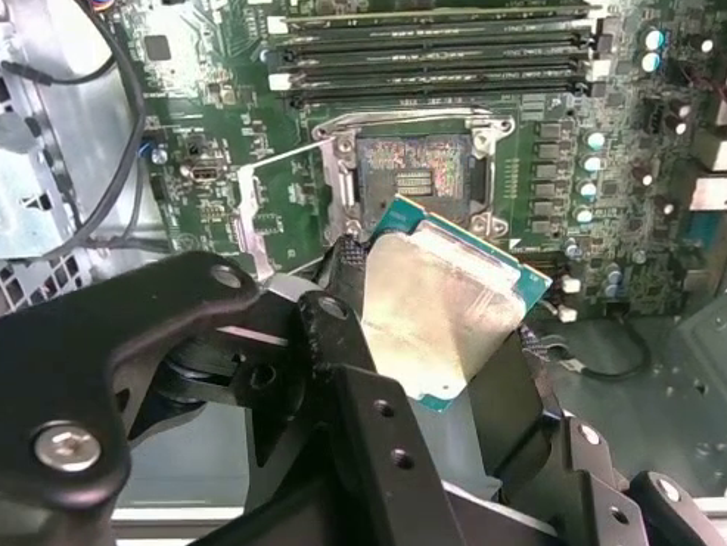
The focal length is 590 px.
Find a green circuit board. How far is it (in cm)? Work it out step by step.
Location: (248, 75)
Opposite edges: (152, 156), (689, 156)
Span in the image = 689 - 152 = 537 px
Actual span ~ 28.1 cm
Depth = focal length * actual span / span in the image = 590 * 28.1 / 537 = 30.9 cm
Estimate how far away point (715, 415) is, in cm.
26.9
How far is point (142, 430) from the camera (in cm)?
9.3
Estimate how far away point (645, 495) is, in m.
0.11
